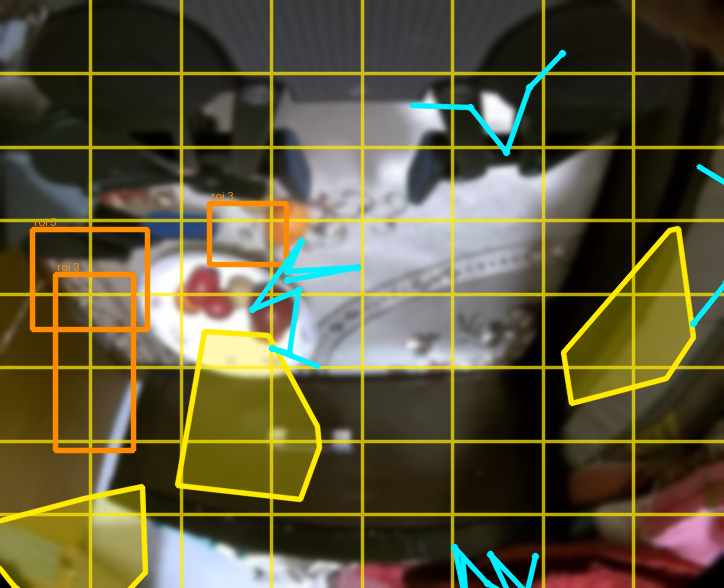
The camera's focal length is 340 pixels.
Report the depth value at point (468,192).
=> Along the camera's viewing axis, point (468,192) is 229 millimetres out.
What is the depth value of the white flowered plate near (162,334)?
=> The distance from the camera to the white flowered plate near (162,334) is 311 millimetres.
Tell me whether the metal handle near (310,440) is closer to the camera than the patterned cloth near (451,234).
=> Nope
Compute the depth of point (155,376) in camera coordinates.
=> In this image, the depth of point (155,376) is roughly 406 millimetres.
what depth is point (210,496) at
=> The photo places point (210,496) at a depth of 288 millimetres.
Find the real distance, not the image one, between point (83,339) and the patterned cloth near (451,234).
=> The distance of point (83,339) from the patterned cloth near (451,234) is about 934 millimetres.
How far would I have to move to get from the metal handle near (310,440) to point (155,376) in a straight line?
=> The distance separating the metal handle near (310,440) and point (155,376) is roughly 258 millimetres.
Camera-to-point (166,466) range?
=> The z-distance from the camera to point (166,466) is 312 millimetres.
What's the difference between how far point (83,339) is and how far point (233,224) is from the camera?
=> The extra depth of point (83,339) over point (233,224) is 409 millimetres.
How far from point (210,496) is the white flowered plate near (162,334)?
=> The straight-line distance between the white flowered plate near (162,334) and point (210,496) is 190 millimetres.
